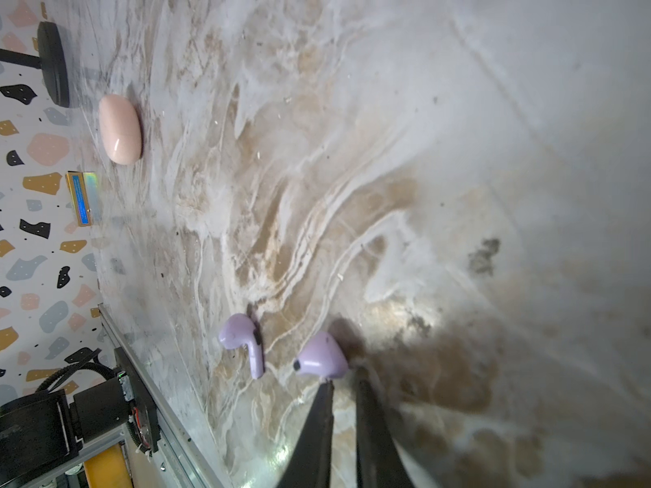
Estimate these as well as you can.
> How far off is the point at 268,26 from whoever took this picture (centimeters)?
10.2
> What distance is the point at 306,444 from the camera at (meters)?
0.068
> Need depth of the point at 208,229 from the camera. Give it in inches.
6.6
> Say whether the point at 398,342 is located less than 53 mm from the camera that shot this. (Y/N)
N
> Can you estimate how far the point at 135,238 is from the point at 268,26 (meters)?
0.279
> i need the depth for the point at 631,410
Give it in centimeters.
4.7
